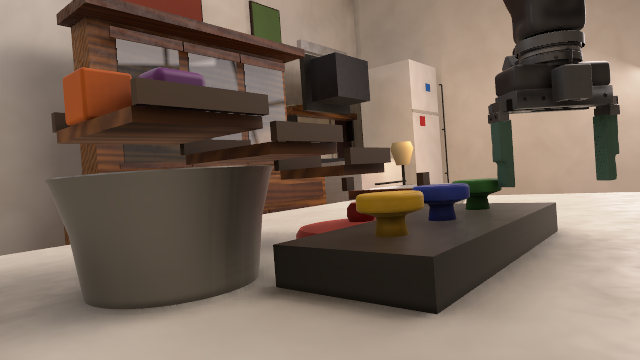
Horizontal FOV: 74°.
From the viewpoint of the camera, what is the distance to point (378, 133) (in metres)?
4.399

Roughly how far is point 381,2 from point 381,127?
170.8 cm

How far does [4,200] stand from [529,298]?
295.5 centimetres

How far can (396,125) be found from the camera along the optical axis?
4.257 metres

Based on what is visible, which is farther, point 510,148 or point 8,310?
point 510,148

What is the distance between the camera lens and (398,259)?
0.883 ft

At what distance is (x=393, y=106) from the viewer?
426.7cm

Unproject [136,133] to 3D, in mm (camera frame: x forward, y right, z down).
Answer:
(440, -191, -49)

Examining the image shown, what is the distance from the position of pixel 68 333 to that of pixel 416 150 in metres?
4.071

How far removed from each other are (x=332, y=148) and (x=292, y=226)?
0.249 meters

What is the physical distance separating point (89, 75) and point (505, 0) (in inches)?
18.53

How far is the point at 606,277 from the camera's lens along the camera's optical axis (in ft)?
1.001

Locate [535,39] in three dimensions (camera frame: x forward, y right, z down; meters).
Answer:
(0.457, 0.234, -0.152)

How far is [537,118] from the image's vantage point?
13.157ft

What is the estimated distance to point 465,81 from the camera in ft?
14.545

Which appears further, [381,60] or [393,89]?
[381,60]

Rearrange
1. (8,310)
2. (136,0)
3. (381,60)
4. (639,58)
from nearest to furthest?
(8,310) < (136,0) < (639,58) < (381,60)

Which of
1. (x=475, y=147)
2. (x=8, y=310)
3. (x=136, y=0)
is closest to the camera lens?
(x=8, y=310)

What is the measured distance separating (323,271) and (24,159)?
2.873 metres

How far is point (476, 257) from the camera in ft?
1.007

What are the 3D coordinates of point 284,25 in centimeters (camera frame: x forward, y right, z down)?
(433.1, -36.5, -158.8)

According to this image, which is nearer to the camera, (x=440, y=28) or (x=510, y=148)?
(x=510, y=148)

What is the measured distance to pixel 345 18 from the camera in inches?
202.97
